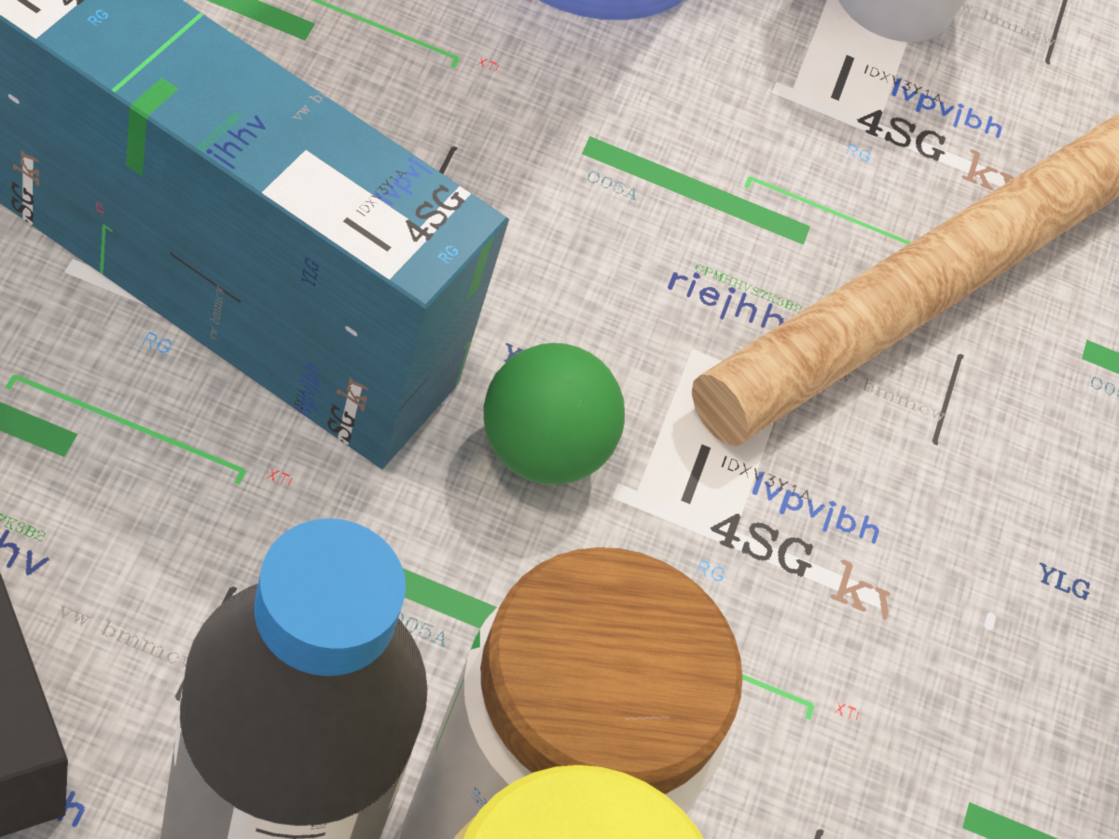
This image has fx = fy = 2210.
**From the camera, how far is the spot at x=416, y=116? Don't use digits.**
seventy-three centimetres

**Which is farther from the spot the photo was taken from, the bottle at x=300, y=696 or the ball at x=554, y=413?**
the ball

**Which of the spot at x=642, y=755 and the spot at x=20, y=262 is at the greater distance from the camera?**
the spot at x=20, y=262

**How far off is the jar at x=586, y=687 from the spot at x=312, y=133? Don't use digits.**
twenty centimetres

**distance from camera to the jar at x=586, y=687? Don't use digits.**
forty-nine centimetres

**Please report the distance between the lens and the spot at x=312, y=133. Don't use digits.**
sixty-one centimetres

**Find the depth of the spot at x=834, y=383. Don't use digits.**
seventy-one centimetres

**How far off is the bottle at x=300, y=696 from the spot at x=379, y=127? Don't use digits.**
thirty-one centimetres

